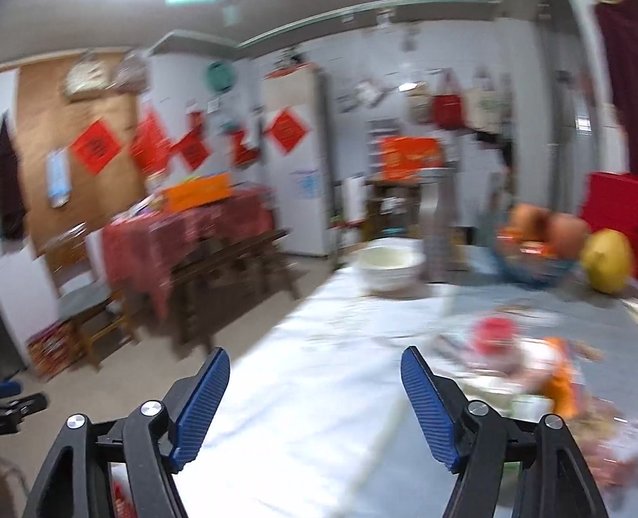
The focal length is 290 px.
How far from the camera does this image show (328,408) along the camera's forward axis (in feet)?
0.872

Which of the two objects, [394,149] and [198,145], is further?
[198,145]

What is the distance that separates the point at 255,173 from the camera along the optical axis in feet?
9.685

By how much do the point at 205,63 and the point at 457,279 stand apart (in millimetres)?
3009

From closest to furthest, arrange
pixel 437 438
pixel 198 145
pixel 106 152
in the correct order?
pixel 437 438, pixel 106 152, pixel 198 145

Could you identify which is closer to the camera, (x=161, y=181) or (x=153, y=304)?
(x=161, y=181)

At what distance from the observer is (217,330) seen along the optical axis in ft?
5.534

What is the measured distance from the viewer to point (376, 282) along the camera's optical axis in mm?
461

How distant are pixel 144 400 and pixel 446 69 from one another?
3.087 meters

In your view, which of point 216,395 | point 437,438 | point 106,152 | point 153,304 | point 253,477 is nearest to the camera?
point 437,438

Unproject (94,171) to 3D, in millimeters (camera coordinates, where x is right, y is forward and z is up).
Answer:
(-1646, 1543, 680)

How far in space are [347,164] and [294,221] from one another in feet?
2.444

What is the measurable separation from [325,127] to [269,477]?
260.0 cm

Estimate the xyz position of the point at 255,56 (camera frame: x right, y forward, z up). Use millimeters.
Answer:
(-681, 2461, 2213)

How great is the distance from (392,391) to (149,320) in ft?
6.900

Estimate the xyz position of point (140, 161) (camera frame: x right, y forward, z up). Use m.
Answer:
(-1.435, 1.878, 0.810)

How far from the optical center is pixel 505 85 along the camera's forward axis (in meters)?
1.614

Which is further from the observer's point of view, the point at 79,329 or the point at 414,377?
the point at 79,329

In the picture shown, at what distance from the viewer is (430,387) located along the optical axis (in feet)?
0.266

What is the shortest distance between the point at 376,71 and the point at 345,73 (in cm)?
30.1

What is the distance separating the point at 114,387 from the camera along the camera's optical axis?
116.2 centimetres

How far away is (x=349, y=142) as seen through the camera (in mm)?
2470

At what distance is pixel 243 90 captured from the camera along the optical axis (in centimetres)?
266.0
